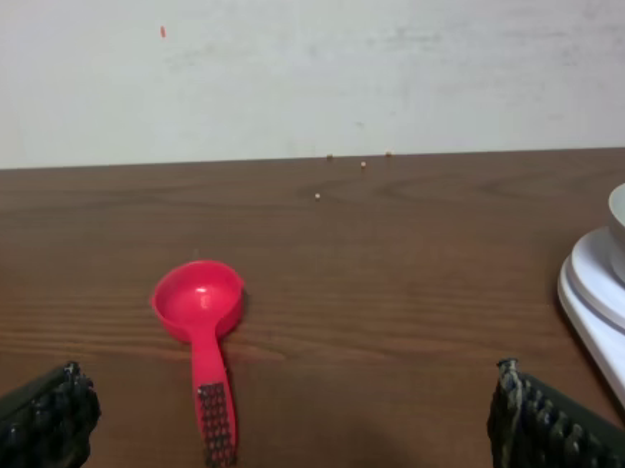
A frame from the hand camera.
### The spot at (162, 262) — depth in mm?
421

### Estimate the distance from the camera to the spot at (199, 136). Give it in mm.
606

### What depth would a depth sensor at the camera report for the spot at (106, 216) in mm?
503

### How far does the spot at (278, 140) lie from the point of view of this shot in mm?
604

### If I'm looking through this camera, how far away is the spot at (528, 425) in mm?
85

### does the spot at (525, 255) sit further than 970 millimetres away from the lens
nope

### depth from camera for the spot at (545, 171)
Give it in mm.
546

